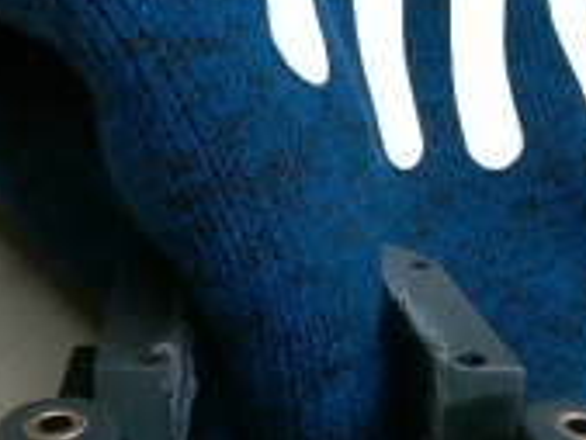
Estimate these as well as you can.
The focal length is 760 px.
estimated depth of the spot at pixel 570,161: 165 mm
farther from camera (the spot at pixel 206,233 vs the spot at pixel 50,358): the spot at pixel 50,358
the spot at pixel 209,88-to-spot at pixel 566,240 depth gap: 89 mm
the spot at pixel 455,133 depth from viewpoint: 143 mm
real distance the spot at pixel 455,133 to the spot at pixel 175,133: 80 mm
